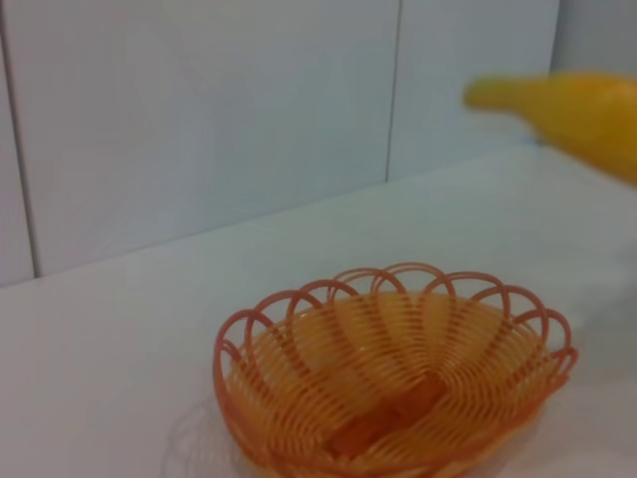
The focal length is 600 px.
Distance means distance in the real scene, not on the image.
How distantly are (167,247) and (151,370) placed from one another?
175mm

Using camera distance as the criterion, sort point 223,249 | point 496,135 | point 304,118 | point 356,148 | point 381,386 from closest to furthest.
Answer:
1. point 381,386
2. point 223,249
3. point 304,118
4. point 356,148
5. point 496,135

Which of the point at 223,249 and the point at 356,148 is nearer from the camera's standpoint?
the point at 223,249

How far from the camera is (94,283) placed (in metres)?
0.420

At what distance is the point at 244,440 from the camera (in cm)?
21.3

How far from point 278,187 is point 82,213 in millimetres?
187

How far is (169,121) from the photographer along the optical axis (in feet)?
1.501

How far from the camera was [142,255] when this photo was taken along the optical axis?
46.7 centimetres

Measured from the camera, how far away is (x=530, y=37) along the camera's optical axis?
0.818 m

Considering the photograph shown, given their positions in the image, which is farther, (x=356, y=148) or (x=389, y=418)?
(x=356, y=148)

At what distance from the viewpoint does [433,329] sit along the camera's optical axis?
33.1 centimetres

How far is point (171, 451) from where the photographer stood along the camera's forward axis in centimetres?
26.6

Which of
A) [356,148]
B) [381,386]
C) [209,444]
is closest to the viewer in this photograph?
[209,444]

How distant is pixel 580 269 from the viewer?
18.42 inches

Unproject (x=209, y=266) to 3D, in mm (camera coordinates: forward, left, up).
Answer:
(451, 76, -18)

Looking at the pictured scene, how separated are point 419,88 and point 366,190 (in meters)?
0.132

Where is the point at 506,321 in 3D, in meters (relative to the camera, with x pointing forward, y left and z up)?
(0.321, -0.102, -0.042)

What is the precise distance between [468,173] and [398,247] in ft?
0.900

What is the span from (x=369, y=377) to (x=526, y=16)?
65.7cm

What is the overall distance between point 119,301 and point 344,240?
19.5 cm

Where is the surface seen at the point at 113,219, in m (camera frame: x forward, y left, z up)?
(0.450, 0.146, 0.017)

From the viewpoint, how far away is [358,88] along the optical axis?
601 mm

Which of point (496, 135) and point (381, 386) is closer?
point (381, 386)
